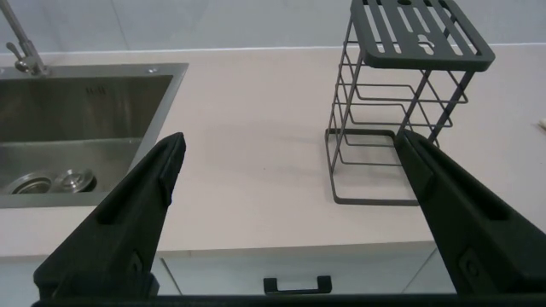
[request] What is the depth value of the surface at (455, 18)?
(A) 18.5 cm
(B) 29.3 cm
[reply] B
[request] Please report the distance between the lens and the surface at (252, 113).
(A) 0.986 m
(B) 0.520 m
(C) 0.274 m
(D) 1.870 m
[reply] B
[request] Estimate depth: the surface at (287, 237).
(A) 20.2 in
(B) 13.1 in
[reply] B
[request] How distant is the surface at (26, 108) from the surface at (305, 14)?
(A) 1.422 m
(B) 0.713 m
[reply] B
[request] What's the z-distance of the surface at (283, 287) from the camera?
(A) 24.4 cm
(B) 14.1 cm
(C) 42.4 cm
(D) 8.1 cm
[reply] C
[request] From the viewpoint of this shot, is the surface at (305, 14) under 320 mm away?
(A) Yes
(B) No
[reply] B
